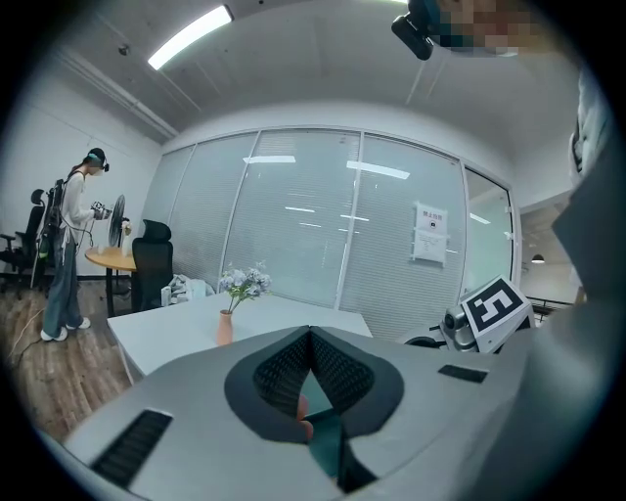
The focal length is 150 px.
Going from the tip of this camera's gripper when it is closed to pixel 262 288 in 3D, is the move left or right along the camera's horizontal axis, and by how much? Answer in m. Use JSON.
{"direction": "left", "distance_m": 0.174}

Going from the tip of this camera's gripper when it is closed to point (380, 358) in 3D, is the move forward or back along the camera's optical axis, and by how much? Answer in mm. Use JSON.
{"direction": "back", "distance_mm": 55}

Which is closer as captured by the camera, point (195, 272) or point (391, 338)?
point (391, 338)

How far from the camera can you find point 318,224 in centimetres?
122.5

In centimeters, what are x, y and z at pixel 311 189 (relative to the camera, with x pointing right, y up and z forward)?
(-2.0, 53.8, 126.0)

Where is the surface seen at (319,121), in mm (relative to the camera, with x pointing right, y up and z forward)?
(62, 1428, 1343)

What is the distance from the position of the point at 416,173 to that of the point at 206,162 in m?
2.447

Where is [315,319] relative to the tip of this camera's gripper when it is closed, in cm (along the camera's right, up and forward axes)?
(0.2, -38.3, 75.6)

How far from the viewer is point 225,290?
1.266 feet

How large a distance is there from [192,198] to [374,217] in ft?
6.884

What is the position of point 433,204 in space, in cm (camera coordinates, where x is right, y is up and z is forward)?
(112.0, 41.7, 112.5)

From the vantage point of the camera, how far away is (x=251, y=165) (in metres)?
1.380

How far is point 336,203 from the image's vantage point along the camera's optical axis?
1.222m

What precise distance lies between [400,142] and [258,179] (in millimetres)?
1527

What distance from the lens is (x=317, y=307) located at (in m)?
1.105

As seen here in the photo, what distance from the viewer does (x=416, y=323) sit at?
3.481 feet

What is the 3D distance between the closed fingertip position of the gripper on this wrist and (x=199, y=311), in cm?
80.9

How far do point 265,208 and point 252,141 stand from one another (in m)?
0.938

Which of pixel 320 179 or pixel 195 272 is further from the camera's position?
pixel 195 272

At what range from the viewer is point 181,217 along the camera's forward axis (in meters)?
1.500

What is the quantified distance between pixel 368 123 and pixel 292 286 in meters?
1.859

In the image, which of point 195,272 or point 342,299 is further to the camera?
point 195,272

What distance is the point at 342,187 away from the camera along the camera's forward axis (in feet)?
4.029

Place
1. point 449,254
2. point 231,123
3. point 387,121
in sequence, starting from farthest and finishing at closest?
point 231,123
point 387,121
point 449,254

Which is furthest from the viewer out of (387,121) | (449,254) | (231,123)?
(231,123)

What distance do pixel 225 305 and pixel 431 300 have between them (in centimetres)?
159.8

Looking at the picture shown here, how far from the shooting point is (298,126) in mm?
1338
